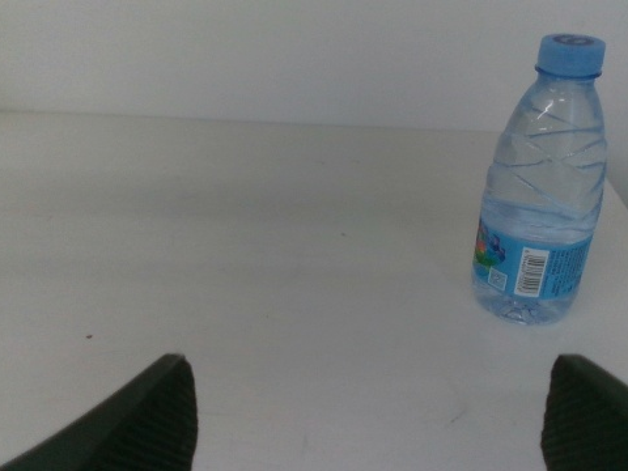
[request] If this photo were printed mirror-reversed across a two-page spread, which page would the blue cap @ column 571, row 54 be on, left or right?
[reply] left
[request] Ranked by vertical place in the image, with rank 1 nearest the top edge, which of the bottle @ column 544, row 183 or the blue cap @ column 571, row 54 has the lower-numbered rank?
[reply] the blue cap
